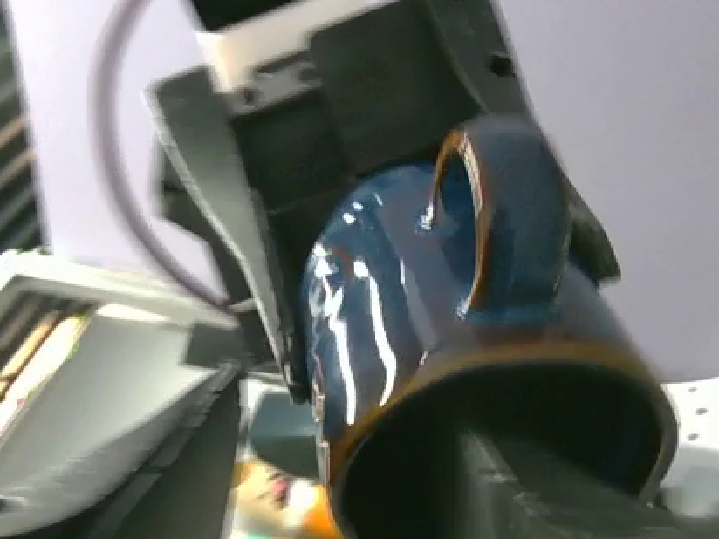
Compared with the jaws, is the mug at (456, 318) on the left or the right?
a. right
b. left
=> a
